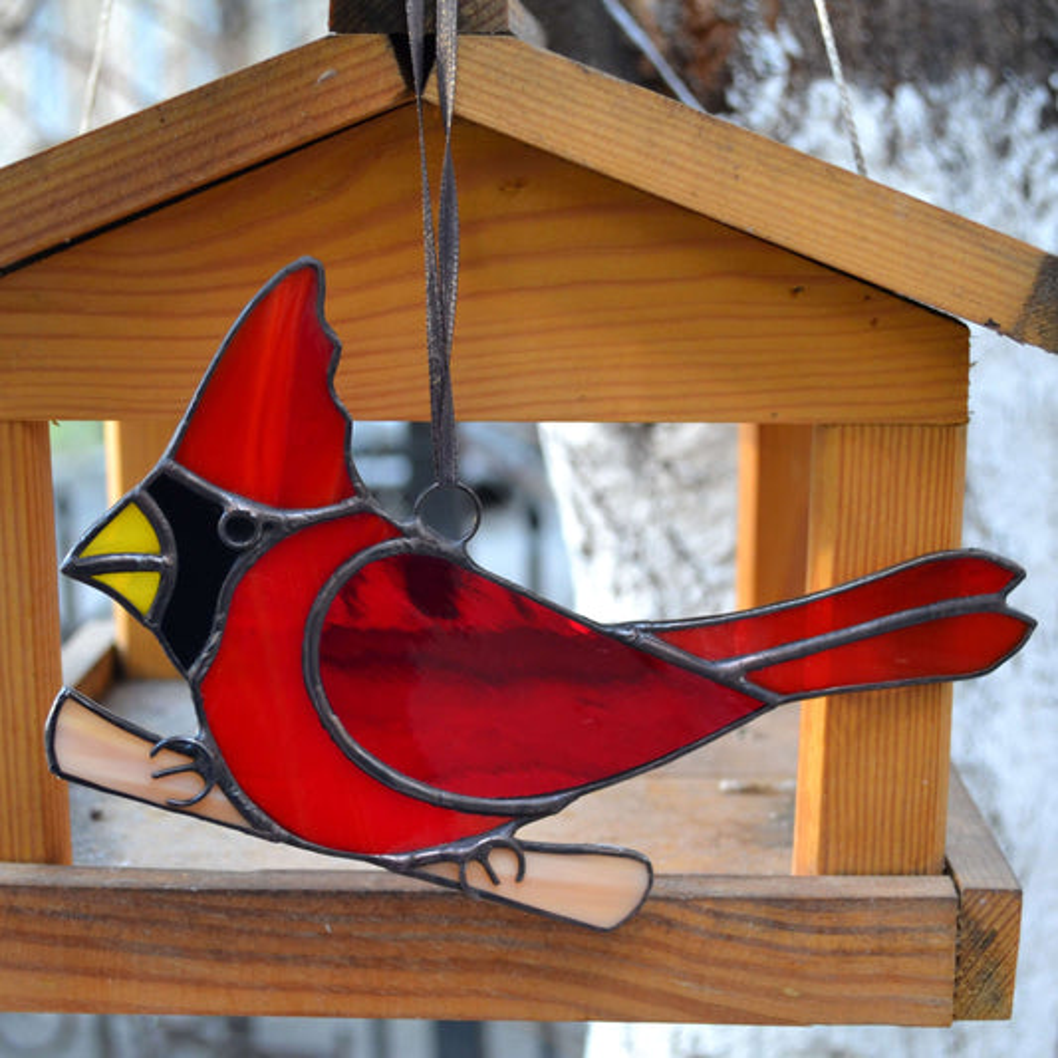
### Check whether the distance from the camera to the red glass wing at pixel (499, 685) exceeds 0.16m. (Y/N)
Y

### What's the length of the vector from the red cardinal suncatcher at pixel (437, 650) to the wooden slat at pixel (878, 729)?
Looks like 0.094m.

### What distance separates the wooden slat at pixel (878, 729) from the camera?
Looks like 0.413m.

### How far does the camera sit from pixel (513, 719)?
I'd estimate 0.387m.

